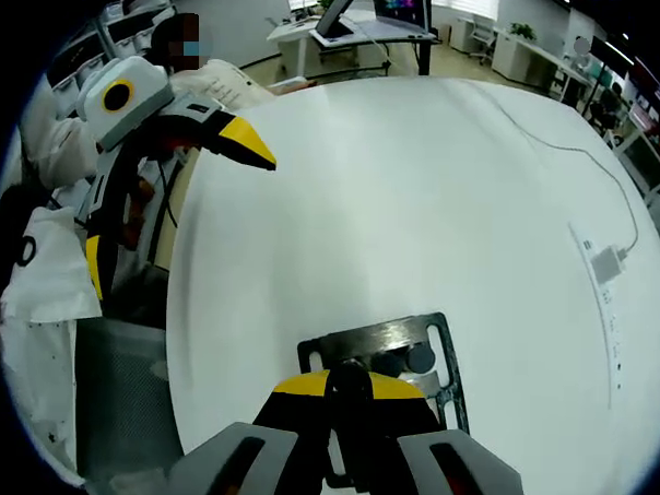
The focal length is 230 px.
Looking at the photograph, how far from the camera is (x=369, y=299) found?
0.208 m

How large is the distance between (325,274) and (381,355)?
10.9 cm

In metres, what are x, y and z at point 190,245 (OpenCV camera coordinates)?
(-0.192, -0.006, 0.278)

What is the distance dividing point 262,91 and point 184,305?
0.792 meters

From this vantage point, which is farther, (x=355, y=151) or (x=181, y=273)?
(x=355, y=151)

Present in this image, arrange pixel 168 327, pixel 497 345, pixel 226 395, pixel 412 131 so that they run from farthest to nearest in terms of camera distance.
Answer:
1. pixel 412 131
2. pixel 168 327
3. pixel 226 395
4. pixel 497 345

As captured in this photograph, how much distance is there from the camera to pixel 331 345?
0.155 metres

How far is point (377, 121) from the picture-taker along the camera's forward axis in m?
0.329

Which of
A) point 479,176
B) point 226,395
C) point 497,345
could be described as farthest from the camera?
point 479,176

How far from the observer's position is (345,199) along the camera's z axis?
0.868 ft

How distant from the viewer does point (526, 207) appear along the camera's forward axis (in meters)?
0.222

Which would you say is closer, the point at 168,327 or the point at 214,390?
the point at 214,390

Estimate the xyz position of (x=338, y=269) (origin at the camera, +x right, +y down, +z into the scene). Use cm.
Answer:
(0.8, 2.2, 22.7)

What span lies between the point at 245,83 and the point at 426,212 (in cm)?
79.8

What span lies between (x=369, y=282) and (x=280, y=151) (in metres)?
0.243

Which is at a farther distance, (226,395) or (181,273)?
(181,273)

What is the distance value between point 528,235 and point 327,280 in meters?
0.248

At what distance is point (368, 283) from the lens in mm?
215

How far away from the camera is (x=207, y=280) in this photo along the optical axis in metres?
0.248

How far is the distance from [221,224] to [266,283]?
4.52 inches

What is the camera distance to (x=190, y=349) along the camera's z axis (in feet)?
0.697

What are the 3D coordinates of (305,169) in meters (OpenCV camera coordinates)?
(-0.034, -0.105, 0.299)

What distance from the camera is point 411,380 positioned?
0.430 ft
